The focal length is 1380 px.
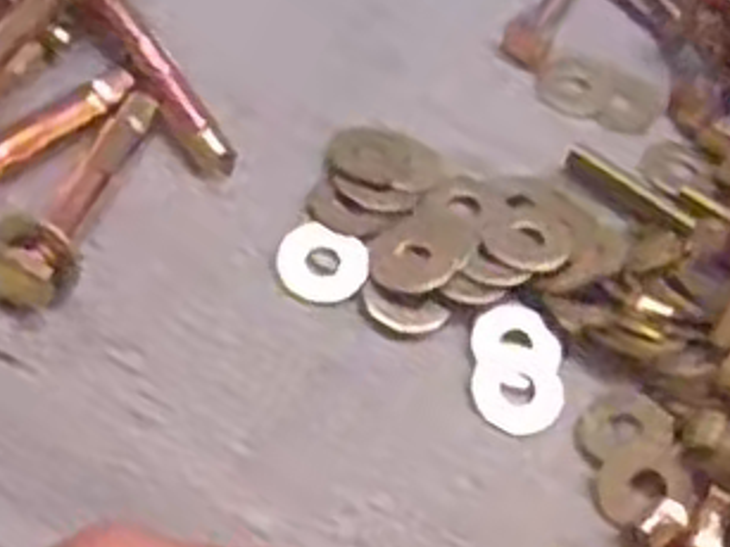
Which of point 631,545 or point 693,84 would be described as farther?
point 693,84

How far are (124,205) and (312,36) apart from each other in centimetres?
7.7

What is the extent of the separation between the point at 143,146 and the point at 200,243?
0.097ft

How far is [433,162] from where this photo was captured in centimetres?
34.6

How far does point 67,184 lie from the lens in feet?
1.037

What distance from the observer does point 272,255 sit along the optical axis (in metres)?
0.323

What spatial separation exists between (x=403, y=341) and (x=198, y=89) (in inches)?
3.23

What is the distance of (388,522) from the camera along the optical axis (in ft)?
0.945

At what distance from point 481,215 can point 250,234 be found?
0.186 feet

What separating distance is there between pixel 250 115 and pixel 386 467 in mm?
99

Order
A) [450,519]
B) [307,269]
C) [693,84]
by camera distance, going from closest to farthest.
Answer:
[450,519] < [307,269] < [693,84]

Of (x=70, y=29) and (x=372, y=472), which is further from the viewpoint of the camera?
(x=70, y=29)

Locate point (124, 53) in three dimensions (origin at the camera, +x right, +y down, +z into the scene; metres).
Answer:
(-0.060, -0.055, 0.342)

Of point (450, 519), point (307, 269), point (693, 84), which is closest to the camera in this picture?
point (450, 519)

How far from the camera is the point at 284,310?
0.315 metres

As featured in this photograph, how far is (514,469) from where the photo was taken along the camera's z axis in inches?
11.96

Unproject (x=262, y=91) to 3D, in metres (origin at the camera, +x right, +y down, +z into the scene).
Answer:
(-0.026, -0.046, 0.348)

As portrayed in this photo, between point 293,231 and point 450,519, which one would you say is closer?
point 450,519

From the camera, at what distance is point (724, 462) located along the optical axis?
0.967 ft

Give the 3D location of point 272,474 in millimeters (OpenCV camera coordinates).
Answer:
(-19, 42, 287)

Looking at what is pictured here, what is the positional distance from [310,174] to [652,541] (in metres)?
0.118

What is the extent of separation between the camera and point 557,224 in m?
0.339

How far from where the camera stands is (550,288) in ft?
1.065
